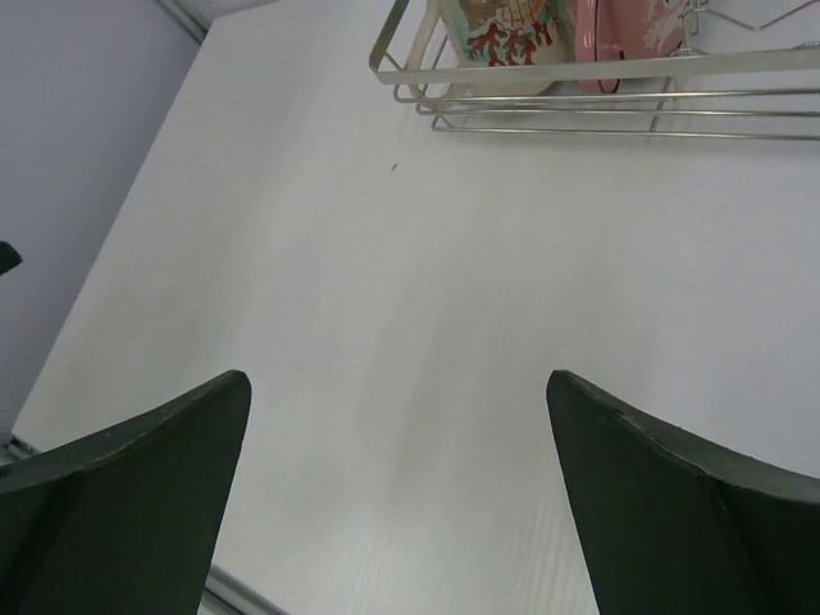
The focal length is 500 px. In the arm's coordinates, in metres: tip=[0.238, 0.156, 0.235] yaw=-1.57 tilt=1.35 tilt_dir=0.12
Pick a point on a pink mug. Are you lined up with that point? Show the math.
Pink mug: pixel (616, 31)
Spot straight below the gripper: (558, 475)
Error right in the image ≈ 0.093 m
Error up in the image ≈ 0.286 m
Image right, in the arm's axes = (cos(yaw), sin(yaw)) = (cos(-1.57), sin(-1.57)) = (0.001, -1.000)
Image up, in the arm's axes = (-sin(yaw), cos(yaw)) = (1.000, 0.001)
Move = error right × image right + error up × image up = 0.093 × (0.001, -1.000) + 0.286 × (1.000, 0.001) = (0.286, -0.093) m
Goal = tip + move = (0.238, 0.156) + (0.286, -0.093) = (0.524, 0.063) m
Distance to move = √(0.286² + (-0.093)²) = 0.301 m
Lined up (within 0.02 m)? 0.301 ≥ 0.02, so no
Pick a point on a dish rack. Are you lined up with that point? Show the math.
Dish rack: pixel (747, 57)
Spot straight below the gripper: (558, 475)
Error right in the image ≈ 0.148 m
Error up in the image ≈ 0.196 m
Image right, in the arm's axes = (cos(yaw), sin(yaw)) = (cos(-1.57), sin(-1.57)) = (0.001, -1.000)
Image up, in the arm's axes = (-sin(yaw), cos(yaw)) = (1.000, 0.001)
Move = error right × image right + error up × image up = 0.148 × (0.001, -1.000) + 0.196 × (1.000, 0.001) = (0.196, -0.148) m
Goal = tip + move = (0.238, 0.156) + (0.196, -0.148) = (0.434, 0.008) m
Distance to move = √(0.196² + (-0.148)²) = 0.246 m
Lined up (within 0.02 m)? 0.246 ≥ 0.02, so no
